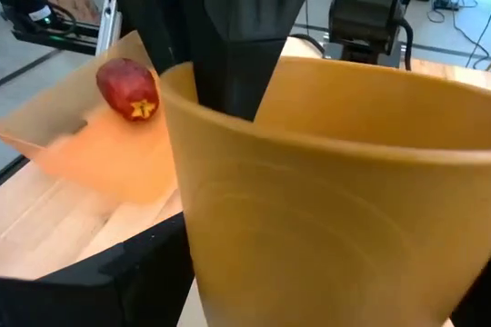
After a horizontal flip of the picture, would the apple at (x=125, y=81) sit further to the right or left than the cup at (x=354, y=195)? right
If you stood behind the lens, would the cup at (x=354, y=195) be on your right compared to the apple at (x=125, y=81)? yes
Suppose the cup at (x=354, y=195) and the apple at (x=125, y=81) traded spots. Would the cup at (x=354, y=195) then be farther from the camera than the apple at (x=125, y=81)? yes
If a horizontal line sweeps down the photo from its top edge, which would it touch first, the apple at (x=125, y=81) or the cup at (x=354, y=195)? the apple
